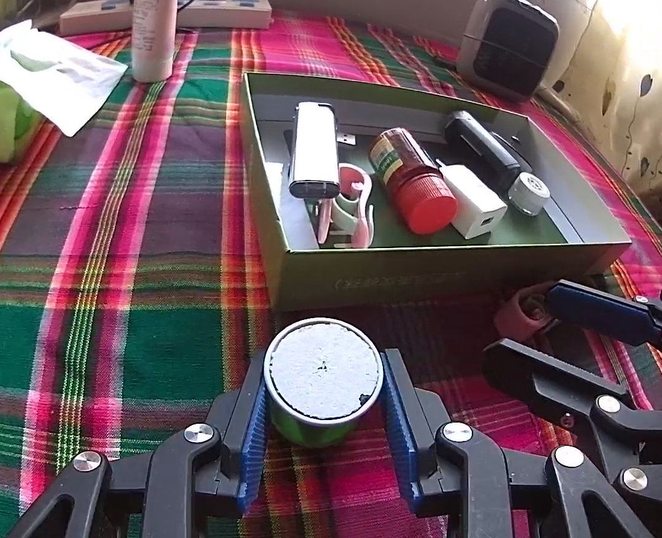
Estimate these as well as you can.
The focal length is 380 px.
Point (50, 22) appears at a camera distance of 31.6 cm.
Point (133, 327) appears at a camera distance of 12.8 cm.
Point (273, 140) appears at a camera distance of 21.8 cm.
Point (317, 490) appears at a camera distance of 10.9 cm.
Point (564, 160) appears at a camera distance of 25.2 cm.
Point (378, 15) appears at a camera distance of 50.3 cm.
